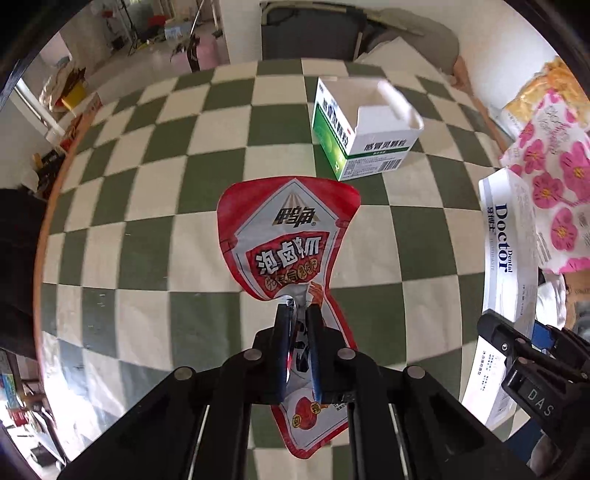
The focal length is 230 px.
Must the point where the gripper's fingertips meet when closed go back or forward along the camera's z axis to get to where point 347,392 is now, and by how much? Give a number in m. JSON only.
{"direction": "back", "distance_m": 0.068}

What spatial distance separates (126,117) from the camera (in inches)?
11.55

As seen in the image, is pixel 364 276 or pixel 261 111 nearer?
pixel 364 276

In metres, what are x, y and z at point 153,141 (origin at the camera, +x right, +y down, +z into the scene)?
(-0.227, -0.172, 0.273)

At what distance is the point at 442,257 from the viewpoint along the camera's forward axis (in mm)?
240

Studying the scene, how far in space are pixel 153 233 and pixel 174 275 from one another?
63mm

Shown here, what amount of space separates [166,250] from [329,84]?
0.274 m

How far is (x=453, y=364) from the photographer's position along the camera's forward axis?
0.672 ft

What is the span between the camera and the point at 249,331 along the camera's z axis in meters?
0.213

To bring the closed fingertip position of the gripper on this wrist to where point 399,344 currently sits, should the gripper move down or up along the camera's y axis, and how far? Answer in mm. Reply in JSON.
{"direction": "down", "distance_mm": 66}

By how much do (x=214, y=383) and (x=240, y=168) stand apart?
9.74 inches

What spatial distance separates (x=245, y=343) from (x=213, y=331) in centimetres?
3.5

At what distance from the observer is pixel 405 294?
0.745 ft

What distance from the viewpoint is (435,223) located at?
251 millimetres

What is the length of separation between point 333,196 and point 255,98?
29.9cm

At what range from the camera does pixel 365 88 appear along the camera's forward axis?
0.714 feet

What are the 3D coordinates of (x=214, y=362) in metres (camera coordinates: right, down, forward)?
(-0.085, 0.114, 0.202)

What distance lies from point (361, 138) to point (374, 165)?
57mm

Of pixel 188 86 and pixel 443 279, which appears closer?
pixel 443 279

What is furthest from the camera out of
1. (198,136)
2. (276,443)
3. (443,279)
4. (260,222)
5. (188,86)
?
(188,86)

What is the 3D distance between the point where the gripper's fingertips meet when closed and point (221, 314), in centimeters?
11.8

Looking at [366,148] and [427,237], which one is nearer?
[366,148]

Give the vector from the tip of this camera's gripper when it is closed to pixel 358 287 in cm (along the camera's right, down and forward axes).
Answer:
(6.4, 0.2, 9.7)

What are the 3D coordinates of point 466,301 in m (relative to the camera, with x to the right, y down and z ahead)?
(0.217, 0.064, 0.226)

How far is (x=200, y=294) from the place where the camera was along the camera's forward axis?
220mm

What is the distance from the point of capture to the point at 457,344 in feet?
0.694

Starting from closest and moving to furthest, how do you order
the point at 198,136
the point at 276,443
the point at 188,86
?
1. the point at 276,443
2. the point at 198,136
3. the point at 188,86
